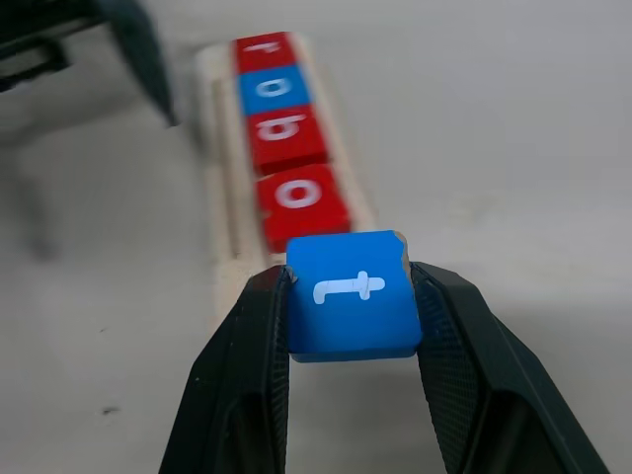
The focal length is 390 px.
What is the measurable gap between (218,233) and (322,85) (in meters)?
0.096

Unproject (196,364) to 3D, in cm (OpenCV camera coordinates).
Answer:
(-1.9, 2.1, 6.5)

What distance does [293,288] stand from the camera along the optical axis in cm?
9.5

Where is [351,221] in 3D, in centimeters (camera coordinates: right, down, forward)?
(1.4, -0.6, 14.2)

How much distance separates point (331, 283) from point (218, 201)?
83 millimetres

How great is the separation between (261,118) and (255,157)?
0.072 ft

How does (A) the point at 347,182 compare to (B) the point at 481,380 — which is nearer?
(B) the point at 481,380

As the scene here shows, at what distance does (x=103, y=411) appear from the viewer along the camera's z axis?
11.9cm

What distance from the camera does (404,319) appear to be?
3.46 inches

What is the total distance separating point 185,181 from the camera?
0.168 m

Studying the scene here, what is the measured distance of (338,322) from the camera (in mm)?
89

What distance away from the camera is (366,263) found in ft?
0.316

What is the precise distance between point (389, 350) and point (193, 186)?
0.115 metres

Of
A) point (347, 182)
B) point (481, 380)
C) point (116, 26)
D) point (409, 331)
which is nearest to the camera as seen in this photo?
point (481, 380)

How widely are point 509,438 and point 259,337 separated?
1.70 inches

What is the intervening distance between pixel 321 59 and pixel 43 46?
0.126 metres

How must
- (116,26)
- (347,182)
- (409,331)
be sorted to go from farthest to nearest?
1. (347,182)
2. (116,26)
3. (409,331)

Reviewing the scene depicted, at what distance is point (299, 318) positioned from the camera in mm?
90

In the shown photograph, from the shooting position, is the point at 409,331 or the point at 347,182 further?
the point at 347,182

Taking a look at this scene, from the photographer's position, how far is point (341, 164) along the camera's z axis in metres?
0.164

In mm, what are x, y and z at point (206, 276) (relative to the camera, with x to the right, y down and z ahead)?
(-38, 15, 142)

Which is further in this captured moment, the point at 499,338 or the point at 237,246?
the point at 237,246

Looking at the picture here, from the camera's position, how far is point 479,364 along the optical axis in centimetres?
6.2
